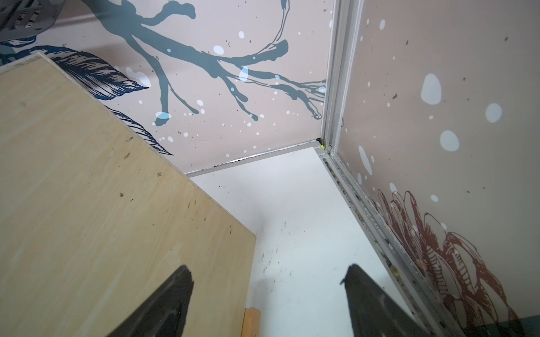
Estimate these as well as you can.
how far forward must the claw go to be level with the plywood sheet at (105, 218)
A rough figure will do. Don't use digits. Five centimetres.
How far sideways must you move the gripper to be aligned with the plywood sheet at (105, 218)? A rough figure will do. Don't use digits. Left thirteen centimetres.
